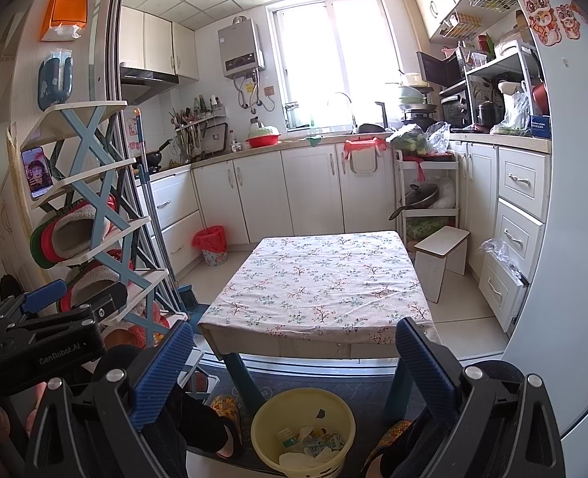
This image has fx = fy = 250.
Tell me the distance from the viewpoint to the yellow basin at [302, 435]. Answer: Around 0.515m.
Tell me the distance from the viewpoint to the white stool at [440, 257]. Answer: Around 0.977m.
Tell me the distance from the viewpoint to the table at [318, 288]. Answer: Around 0.595m.
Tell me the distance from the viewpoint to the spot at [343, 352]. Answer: Around 0.455m.
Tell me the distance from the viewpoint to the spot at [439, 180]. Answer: Around 1.332m.
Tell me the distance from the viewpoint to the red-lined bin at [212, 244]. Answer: Around 1.770m.
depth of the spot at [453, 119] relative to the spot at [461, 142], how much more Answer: by 0.341m
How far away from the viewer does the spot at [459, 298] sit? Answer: Somewhere near 1.002m.
